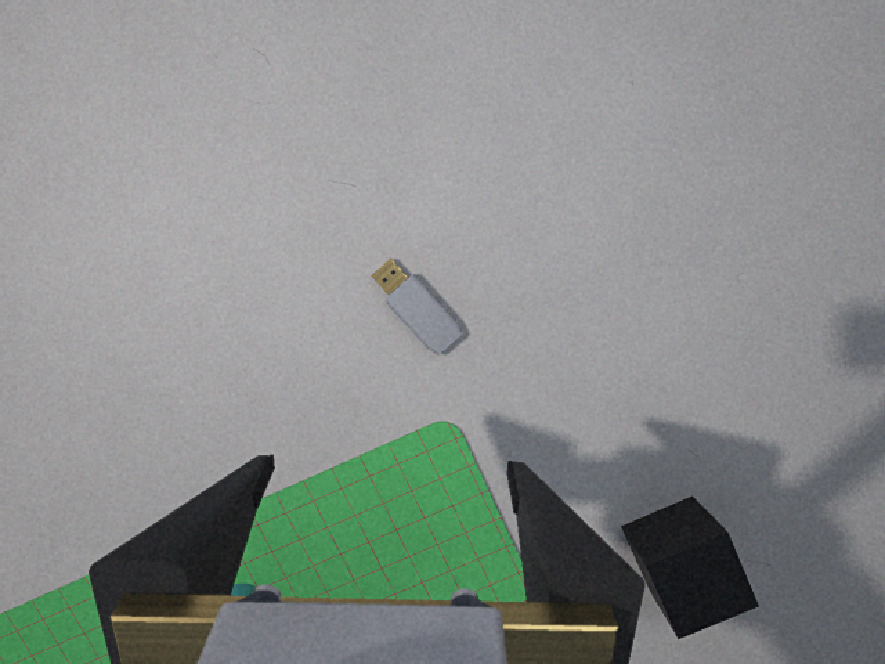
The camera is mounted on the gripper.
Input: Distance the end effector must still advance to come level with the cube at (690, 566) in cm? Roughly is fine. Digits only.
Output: 6
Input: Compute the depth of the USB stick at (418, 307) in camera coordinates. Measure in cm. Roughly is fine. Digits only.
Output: 27
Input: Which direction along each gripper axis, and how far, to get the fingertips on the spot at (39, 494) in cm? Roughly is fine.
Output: left 18, down 9, forward 10
